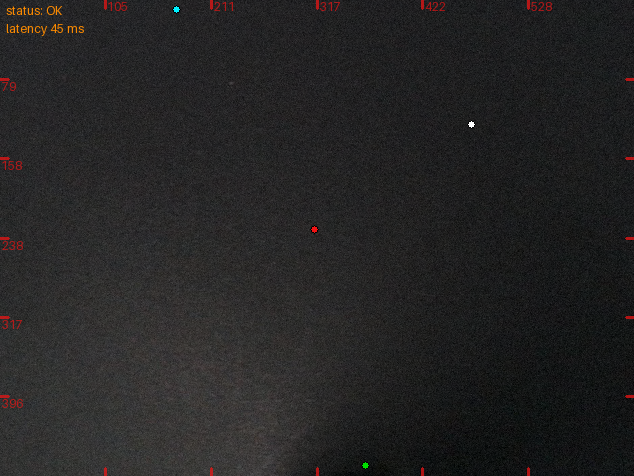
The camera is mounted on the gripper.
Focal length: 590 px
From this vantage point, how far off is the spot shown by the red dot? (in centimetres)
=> 12.3 centimeters
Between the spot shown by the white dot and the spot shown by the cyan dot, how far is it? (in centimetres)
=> 7.2 centimeters
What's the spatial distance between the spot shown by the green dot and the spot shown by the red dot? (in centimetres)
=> 5.0 centimeters
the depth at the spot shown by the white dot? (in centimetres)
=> 11.5 centimeters
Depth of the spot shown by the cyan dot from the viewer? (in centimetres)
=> 13.3 centimeters
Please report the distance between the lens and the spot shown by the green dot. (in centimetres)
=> 11.9 centimeters
